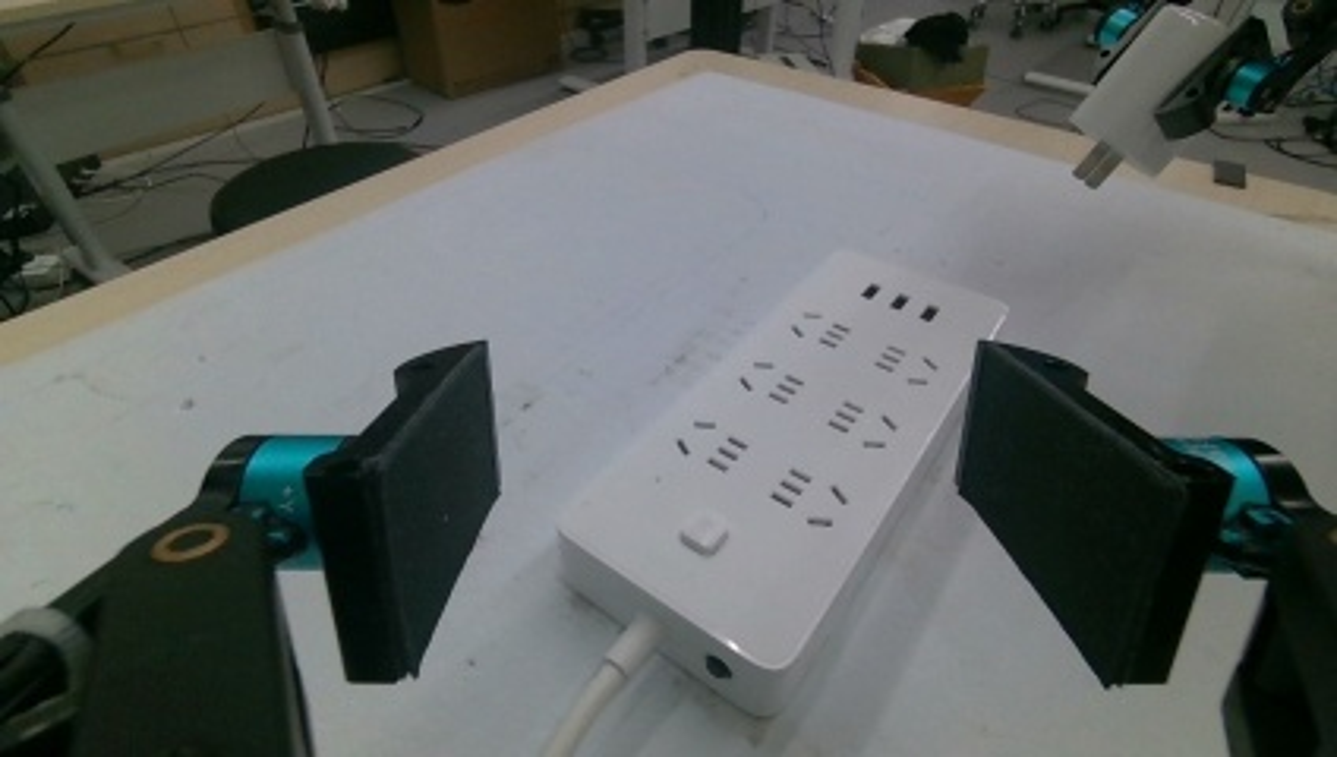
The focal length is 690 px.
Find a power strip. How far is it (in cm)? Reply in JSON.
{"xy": [726, 528], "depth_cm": 21.3}
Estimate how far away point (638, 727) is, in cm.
19.8
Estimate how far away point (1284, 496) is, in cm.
7.3
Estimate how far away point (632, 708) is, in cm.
20.2
